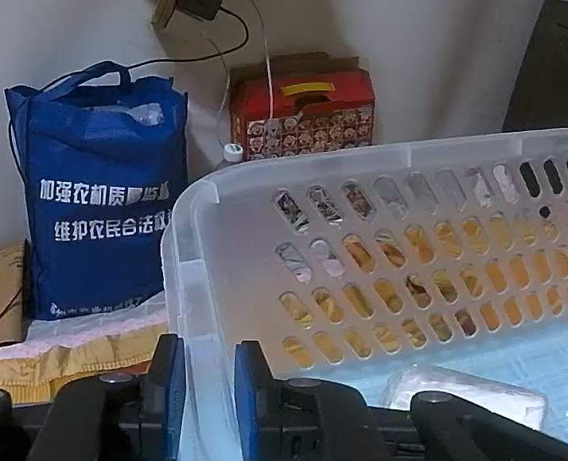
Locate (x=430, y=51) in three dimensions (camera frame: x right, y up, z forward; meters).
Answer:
(0.309, 0.365, 1.161)

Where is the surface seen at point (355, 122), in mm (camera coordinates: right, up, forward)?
(136, 201, 1090)

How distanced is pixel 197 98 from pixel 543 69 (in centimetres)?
76.4

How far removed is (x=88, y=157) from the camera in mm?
789

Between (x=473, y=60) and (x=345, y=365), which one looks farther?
(x=473, y=60)

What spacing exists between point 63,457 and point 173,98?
33.07 inches

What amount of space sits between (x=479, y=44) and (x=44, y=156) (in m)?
0.927

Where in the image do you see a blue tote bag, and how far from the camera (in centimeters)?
[96,197], 80.7 centimeters

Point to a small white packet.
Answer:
[463,392]

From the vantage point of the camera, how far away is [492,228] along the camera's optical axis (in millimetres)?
294

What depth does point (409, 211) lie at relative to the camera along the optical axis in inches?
10.99

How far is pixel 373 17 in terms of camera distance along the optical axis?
42.07 inches

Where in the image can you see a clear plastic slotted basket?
[447,149]

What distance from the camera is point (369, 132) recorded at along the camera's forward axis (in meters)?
1.112

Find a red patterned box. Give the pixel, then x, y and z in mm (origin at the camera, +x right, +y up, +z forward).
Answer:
(308, 122), at (44, 190, 1033)

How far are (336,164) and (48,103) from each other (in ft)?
2.139

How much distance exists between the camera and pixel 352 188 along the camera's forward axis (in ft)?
0.899

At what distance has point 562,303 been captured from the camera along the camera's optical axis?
1.062 ft

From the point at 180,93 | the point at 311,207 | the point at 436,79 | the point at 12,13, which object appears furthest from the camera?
the point at 436,79

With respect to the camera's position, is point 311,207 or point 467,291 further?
point 467,291

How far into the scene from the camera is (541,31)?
1.194 meters
